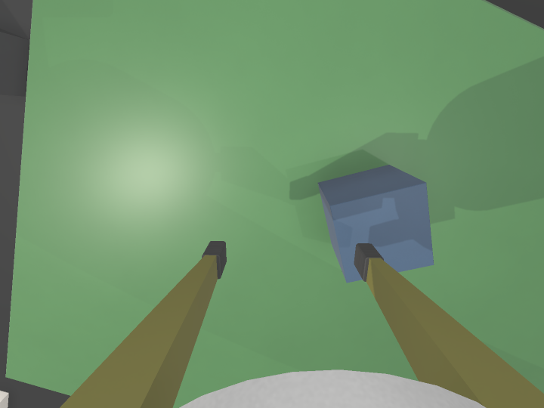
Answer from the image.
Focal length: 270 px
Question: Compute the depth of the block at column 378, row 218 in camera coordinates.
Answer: ~0.173 m

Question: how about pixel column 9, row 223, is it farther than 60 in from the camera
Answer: no

